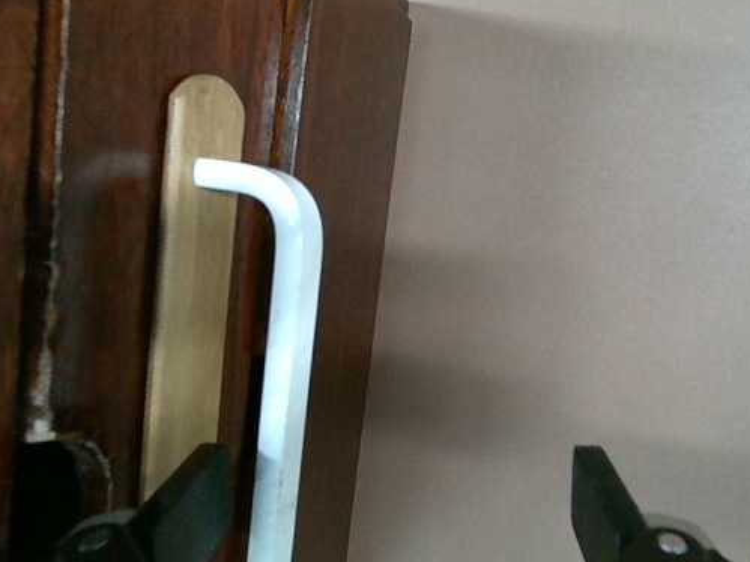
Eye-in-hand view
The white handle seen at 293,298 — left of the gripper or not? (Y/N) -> Y
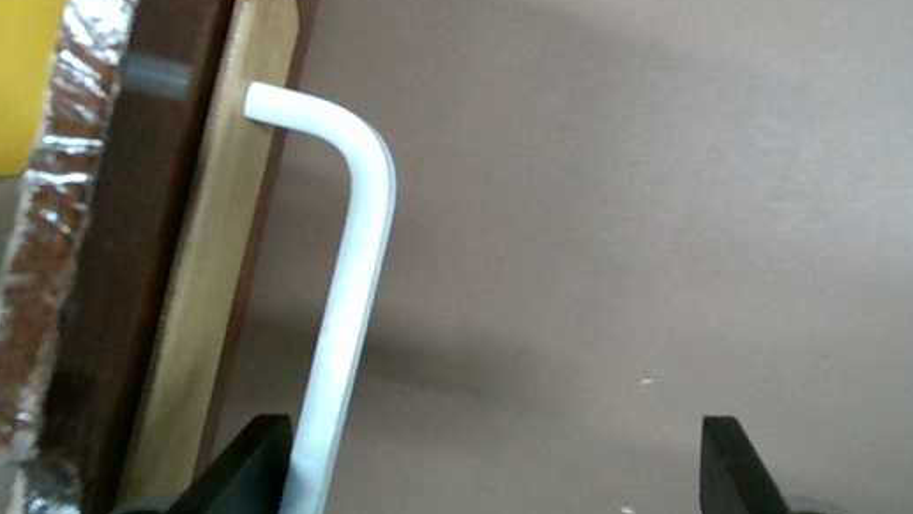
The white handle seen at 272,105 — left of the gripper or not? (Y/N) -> Y
